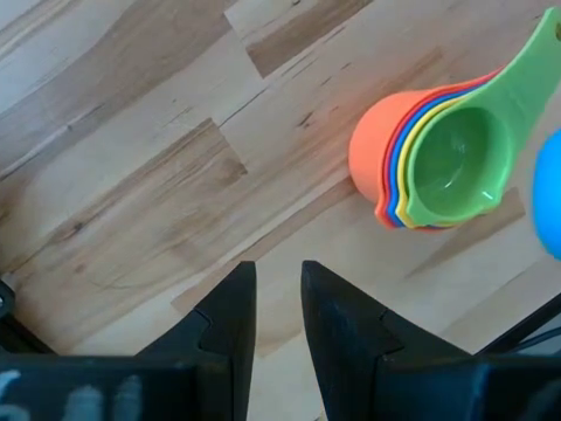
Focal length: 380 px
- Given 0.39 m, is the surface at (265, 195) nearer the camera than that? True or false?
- true
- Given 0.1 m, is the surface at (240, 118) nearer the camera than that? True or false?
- false
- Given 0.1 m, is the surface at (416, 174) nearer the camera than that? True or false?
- false
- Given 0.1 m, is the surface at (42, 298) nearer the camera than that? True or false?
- false
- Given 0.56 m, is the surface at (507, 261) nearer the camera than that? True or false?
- true
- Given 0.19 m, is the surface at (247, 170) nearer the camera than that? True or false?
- false
